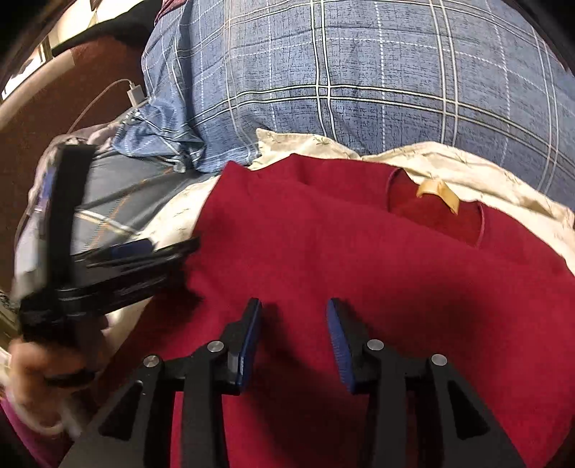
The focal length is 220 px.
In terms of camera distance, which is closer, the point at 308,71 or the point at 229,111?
the point at 308,71

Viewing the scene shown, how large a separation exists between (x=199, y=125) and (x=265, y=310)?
36.2cm

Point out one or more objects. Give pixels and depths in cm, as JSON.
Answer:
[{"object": "red garment", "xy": [359, 259], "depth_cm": 13.2}]

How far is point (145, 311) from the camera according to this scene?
0.15 m

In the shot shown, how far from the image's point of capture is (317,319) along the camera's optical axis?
11.8 cm

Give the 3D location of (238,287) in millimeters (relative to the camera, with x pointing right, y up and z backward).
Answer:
(-35, -29, -140)

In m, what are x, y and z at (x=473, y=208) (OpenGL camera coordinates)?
(0.168, 0.032, -0.149)

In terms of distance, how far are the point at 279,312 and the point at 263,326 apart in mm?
12

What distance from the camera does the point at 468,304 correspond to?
0.09 metres

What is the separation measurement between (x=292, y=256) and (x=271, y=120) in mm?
218

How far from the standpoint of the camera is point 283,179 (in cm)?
20.2

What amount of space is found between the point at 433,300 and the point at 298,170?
0.17 metres

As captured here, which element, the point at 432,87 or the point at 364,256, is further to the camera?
the point at 432,87

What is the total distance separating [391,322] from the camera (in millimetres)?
105

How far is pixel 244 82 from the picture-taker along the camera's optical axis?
0.25 meters

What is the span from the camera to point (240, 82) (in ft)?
0.84

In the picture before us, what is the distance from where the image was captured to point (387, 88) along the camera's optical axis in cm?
18.5
